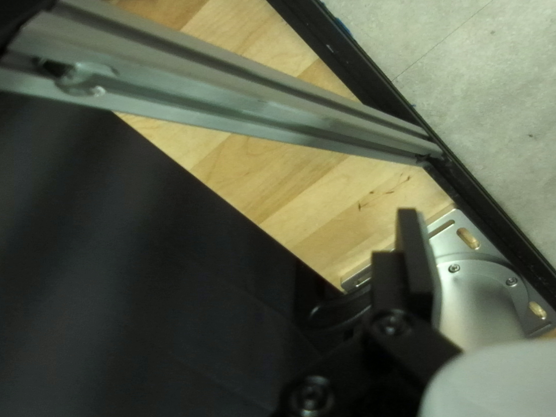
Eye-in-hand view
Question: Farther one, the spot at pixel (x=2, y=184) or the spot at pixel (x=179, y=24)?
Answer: The spot at pixel (x=2, y=184)

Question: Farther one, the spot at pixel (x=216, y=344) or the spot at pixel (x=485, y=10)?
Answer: The spot at pixel (x=216, y=344)

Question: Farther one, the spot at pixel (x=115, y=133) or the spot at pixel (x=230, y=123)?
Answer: The spot at pixel (x=115, y=133)

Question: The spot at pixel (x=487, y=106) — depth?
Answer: 36.5 centimeters

